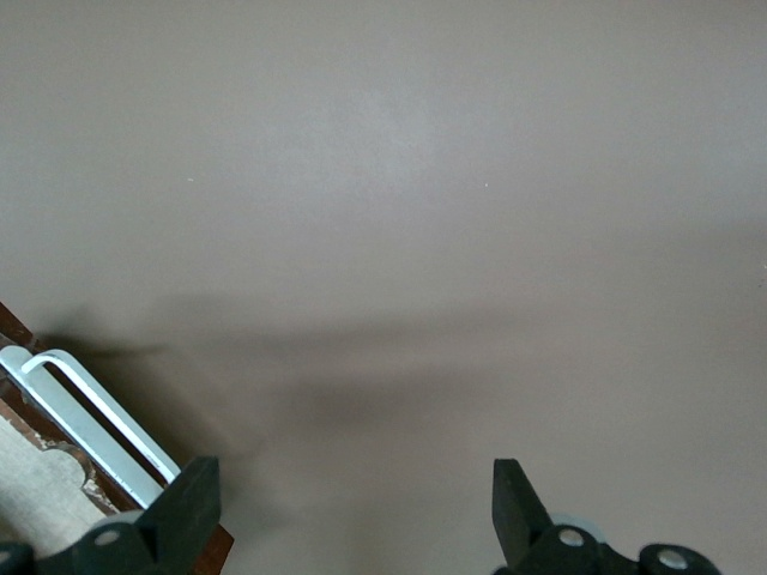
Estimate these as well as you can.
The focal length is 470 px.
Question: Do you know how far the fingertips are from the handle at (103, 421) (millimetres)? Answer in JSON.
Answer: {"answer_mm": 339}

